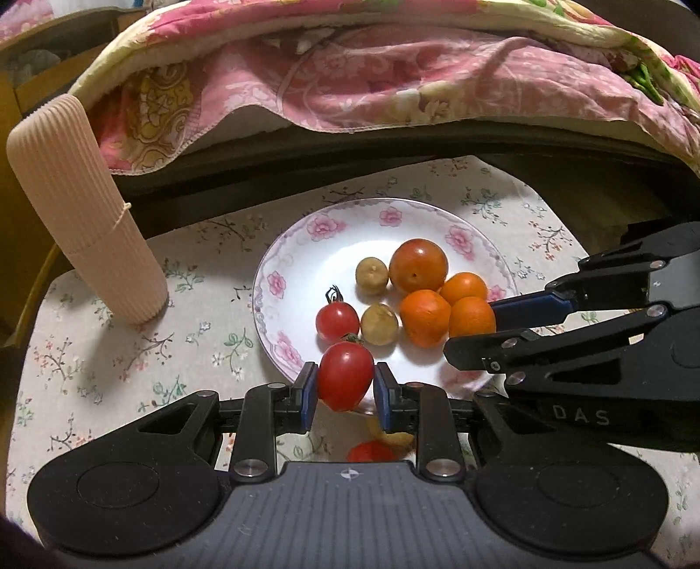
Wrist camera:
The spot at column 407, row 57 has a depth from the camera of 222 mm.
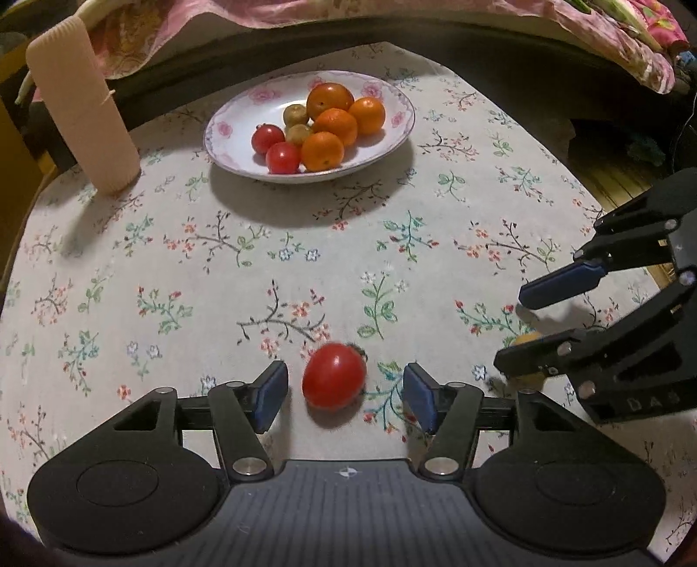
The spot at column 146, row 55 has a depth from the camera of 216 mm.
